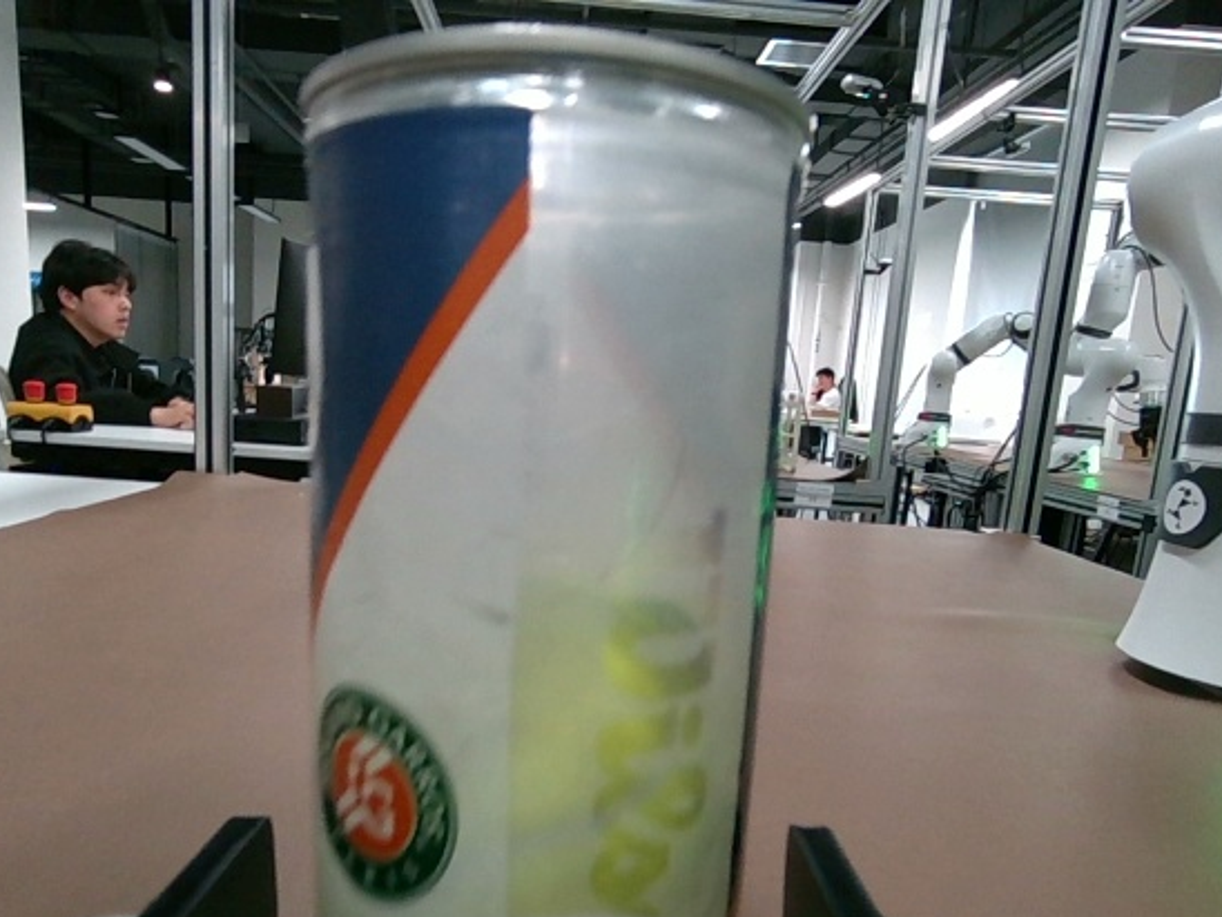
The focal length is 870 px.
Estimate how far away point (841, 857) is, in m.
0.14
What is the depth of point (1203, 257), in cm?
53.7
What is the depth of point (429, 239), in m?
0.10
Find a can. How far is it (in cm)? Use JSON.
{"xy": [545, 561], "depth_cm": 10.7}
